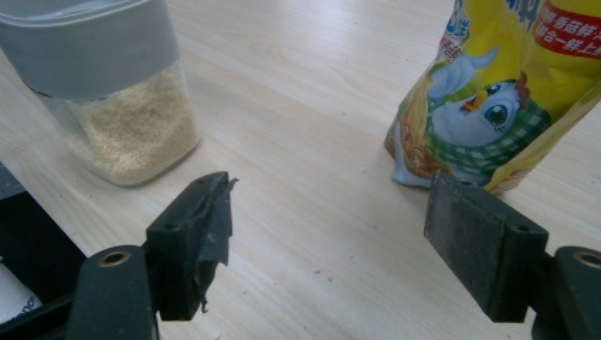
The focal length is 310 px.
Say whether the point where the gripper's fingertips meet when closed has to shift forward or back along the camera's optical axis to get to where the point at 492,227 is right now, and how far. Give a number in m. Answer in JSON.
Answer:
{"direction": "back", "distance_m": 0.039}

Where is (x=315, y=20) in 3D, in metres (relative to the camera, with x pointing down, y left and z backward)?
(-0.195, -0.020, -0.400)

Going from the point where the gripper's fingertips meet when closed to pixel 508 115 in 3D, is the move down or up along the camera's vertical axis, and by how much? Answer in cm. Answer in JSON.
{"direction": "up", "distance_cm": 3.0}

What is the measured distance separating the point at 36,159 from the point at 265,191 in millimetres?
171

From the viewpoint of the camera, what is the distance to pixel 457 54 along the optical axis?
0.17m

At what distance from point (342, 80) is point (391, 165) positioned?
11.8 cm

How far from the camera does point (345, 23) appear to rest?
15.63 inches

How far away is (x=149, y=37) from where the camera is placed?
14.9 cm

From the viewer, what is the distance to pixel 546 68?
0.367 ft

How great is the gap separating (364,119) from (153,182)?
0.17 m

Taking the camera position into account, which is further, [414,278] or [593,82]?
[414,278]

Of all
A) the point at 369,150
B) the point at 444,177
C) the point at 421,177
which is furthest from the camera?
the point at 369,150

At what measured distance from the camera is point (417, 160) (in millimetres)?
185

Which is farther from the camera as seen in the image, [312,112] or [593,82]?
[312,112]

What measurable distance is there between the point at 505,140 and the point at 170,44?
0.17 m

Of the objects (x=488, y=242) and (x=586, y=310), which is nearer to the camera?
(x=586, y=310)

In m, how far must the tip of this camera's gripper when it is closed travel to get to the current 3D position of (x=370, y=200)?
0.10

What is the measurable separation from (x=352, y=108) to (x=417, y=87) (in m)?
0.08

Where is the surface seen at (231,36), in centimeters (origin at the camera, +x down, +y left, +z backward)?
(-15.9, 8.1, -36.7)

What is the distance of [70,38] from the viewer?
0.13m

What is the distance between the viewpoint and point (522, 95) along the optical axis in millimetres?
125

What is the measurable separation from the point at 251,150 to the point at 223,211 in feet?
0.47

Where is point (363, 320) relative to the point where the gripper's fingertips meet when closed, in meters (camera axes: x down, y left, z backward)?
(0.067, -0.022, -0.037)

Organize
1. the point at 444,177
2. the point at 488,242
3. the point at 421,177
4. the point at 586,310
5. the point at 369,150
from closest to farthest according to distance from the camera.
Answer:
the point at 586,310
the point at 488,242
the point at 444,177
the point at 421,177
the point at 369,150

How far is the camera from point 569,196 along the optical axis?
0.20 meters

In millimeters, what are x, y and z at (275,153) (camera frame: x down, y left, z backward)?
(-12, 18, -228)

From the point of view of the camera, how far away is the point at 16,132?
242mm
